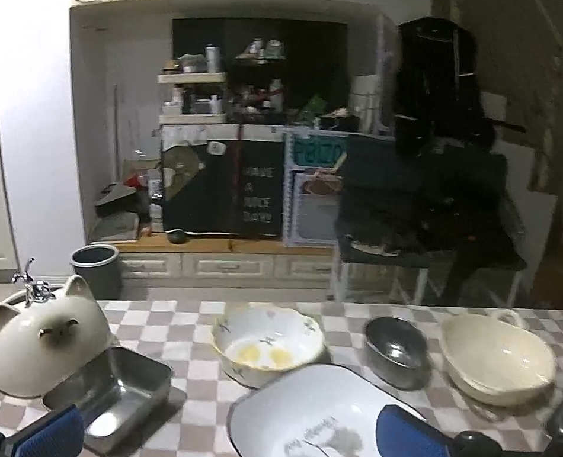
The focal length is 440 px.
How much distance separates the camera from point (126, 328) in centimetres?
60.0

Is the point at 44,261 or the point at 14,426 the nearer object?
the point at 14,426

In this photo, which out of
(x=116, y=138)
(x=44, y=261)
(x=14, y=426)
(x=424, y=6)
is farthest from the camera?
(x=116, y=138)

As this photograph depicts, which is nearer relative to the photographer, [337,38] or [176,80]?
[176,80]

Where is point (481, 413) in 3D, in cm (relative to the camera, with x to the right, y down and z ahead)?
(25.7, 21.8, 47.7)

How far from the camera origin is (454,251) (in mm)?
1847

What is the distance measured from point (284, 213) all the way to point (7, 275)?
1.547 m

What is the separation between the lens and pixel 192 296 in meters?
2.151

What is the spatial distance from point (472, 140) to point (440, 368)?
174.0 cm

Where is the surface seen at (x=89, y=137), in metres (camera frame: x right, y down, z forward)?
(-0.954, -0.496, 2.074)

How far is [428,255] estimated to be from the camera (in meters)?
1.814

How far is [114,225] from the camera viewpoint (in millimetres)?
2243

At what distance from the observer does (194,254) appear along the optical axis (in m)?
2.164

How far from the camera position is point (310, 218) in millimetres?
2168

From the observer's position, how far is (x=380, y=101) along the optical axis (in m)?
1.985

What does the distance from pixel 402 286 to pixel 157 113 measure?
1.586 m

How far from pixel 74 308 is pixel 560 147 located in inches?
103.20

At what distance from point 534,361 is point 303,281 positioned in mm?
1767

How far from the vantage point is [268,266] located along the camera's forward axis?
2.226 metres

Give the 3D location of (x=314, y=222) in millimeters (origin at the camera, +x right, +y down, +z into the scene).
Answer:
(164, -32, 2174)

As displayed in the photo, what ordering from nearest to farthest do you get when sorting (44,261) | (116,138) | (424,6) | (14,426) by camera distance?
(14,426) < (424,6) < (44,261) < (116,138)

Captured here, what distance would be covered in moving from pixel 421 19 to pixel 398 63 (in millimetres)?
250

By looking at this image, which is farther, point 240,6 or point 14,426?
point 240,6
